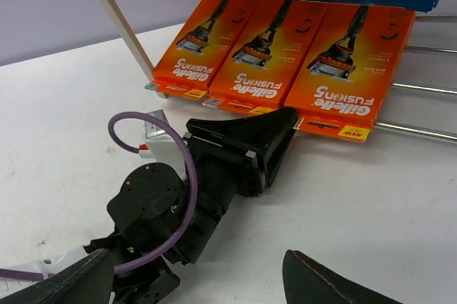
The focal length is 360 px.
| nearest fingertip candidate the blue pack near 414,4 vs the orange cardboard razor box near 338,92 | blue pack |
